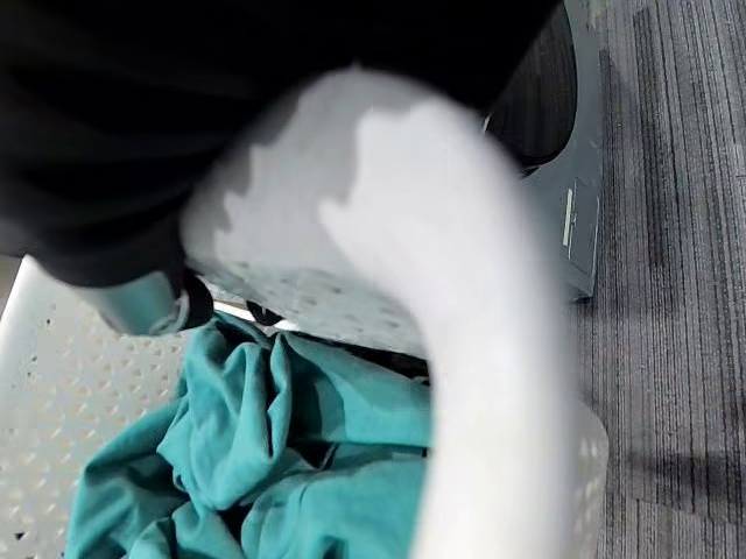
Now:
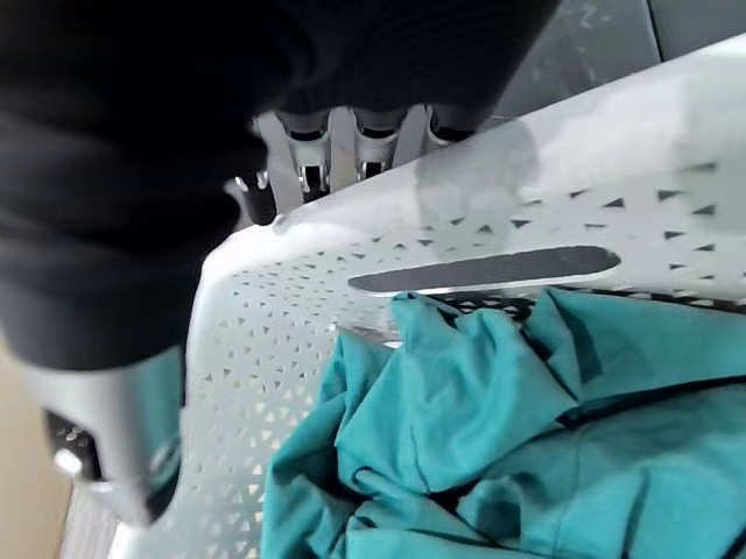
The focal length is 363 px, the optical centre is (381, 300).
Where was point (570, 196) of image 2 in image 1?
moved
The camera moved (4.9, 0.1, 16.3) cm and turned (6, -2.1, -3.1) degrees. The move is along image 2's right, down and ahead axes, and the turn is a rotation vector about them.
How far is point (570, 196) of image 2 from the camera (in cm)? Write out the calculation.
In image 1: it moved, so can't triangulate
Estimated depth: about 5.4 cm
